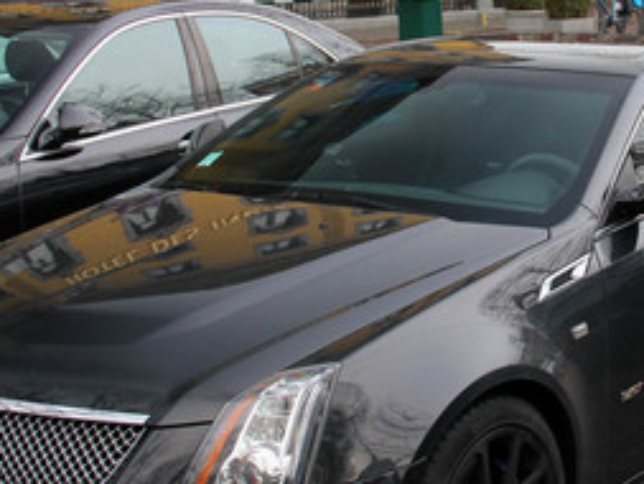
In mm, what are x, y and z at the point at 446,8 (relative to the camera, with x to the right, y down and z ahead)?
(2822, -5302, 33116)

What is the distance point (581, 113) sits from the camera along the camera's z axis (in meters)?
4.84

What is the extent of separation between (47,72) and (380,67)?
6.30ft

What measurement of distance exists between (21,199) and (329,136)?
5.90 feet

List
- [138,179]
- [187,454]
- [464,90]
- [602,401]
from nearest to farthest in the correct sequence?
[187,454] → [602,401] → [464,90] → [138,179]

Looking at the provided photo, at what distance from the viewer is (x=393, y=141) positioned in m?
5.01

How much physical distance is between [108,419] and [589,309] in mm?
1446

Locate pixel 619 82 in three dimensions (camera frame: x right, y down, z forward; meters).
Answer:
(1.02, -0.55, 4.95)

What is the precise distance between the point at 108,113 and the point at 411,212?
2785 millimetres

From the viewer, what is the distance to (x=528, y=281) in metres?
4.11

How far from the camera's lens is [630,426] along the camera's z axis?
4.42m

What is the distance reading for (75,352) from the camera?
12.5ft

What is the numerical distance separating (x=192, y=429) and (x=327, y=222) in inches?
46.0

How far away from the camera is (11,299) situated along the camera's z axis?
424cm

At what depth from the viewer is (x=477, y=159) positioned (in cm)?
481

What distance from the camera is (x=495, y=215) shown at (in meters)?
4.45

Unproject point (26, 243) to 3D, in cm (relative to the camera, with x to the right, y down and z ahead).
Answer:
(-93, 0, 483)

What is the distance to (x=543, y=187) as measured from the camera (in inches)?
180

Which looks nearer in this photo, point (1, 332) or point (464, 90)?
point (1, 332)

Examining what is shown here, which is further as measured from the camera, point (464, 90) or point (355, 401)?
point (464, 90)

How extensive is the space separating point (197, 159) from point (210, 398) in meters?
2.11

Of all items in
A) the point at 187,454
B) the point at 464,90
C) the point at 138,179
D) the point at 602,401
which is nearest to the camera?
the point at 187,454
